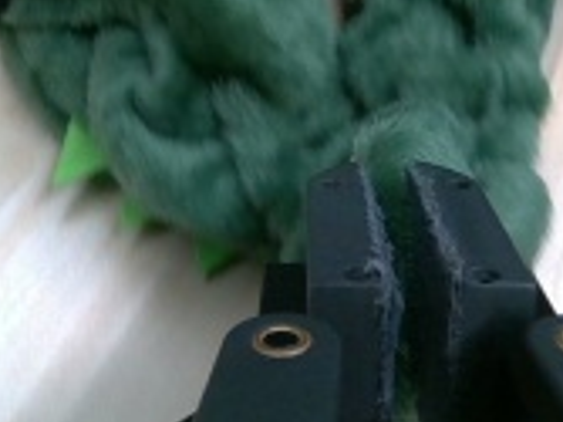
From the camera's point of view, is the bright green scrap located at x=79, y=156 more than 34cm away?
no
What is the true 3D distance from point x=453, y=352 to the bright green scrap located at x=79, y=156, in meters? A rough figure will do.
Just about 0.14m.
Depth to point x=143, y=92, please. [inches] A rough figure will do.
That's 7in.
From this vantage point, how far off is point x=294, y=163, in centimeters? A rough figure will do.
That's 17cm.
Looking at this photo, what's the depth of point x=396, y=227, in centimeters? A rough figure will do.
It's 12cm away.
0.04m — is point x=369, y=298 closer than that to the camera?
no
